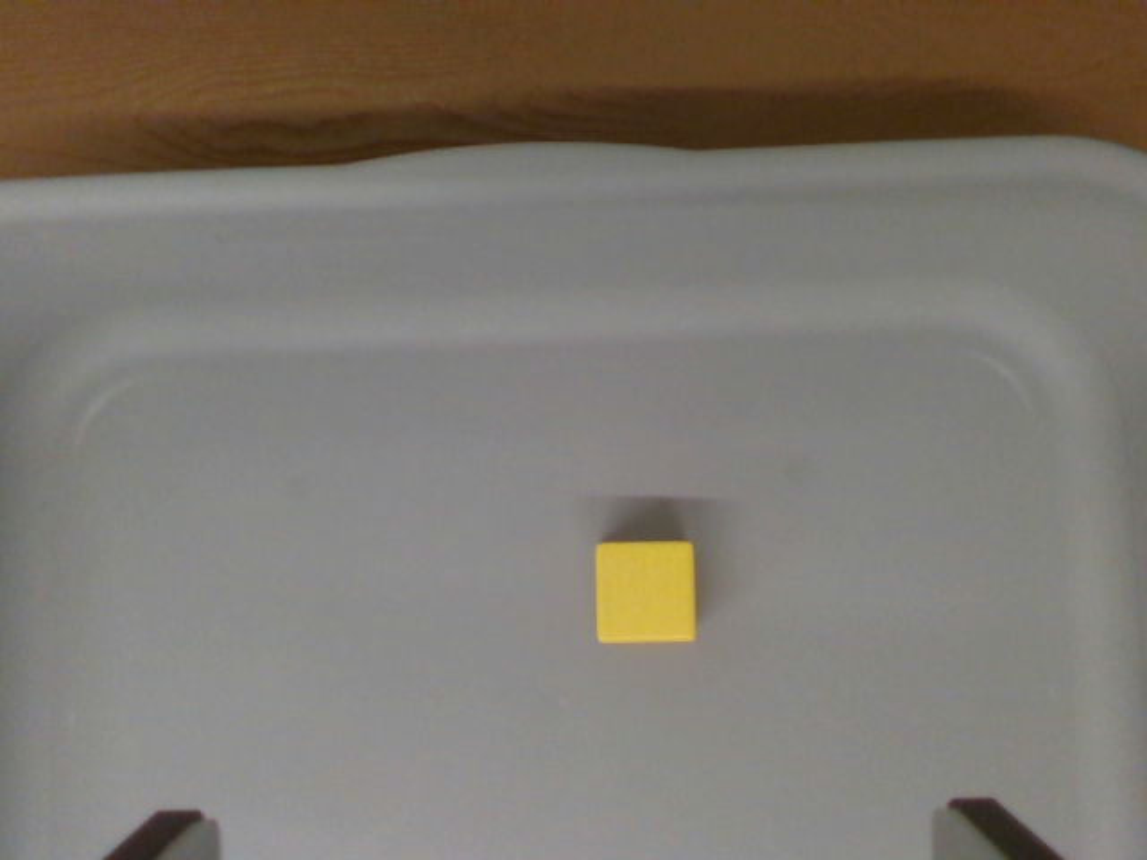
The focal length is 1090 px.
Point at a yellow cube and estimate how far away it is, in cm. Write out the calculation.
Location: (647, 586)
Opposite edges: (646, 541), (646, 642)
Apparent size = 642 - 541 = 101 px
True size ≈ 4.5 cm
Distance = focal length * true size / apparent size = 1090 * 4.5 / 101 = 48.6 cm
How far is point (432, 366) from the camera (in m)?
0.541
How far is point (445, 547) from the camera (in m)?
0.535
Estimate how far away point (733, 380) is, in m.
0.535
